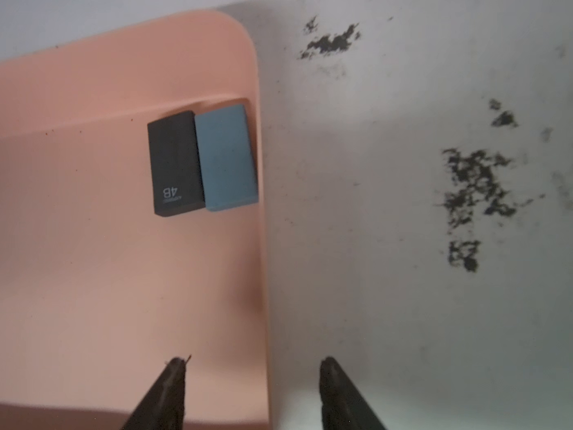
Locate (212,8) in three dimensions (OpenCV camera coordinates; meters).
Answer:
(-0.042, -0.108, 0.151)

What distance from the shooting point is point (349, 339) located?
0.390 ft

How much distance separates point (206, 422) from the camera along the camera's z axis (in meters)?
0.12

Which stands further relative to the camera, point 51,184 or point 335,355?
point 51,184

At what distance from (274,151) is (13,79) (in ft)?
0.43

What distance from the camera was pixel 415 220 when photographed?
0.406 feet

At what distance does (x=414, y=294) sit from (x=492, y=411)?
4.5 centimetres

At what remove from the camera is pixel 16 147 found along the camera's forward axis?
15.1 centimetres

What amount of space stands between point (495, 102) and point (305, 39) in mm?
88

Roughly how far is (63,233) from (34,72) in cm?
7.5

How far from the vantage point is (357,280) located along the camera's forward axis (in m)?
0.12

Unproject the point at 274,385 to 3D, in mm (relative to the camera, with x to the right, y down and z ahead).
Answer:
(-6, 68, 117)

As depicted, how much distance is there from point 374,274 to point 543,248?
2.42 inches

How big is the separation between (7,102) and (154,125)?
3.35 inches

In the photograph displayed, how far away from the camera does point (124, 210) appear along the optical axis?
13.5 cm

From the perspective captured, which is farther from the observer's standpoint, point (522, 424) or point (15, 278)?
point (15, 278)

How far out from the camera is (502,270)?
4.66 inches

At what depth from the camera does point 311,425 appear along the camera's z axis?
0.378ft

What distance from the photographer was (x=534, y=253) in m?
0.12

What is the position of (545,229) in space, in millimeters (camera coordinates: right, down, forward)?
(98, 5, 119)
